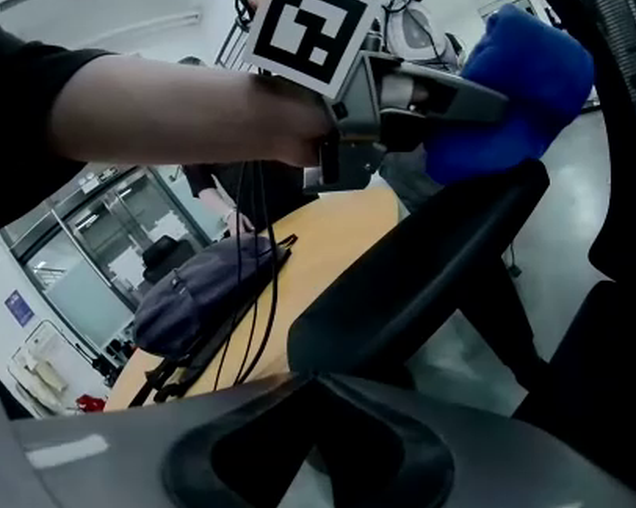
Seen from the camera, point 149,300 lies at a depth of 0.428 m.
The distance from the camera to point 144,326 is 0.382 m.
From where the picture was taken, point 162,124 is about 0.141 m away.
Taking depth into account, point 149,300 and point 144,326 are 0.066 m apart.
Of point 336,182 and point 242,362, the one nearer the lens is point 336,182.
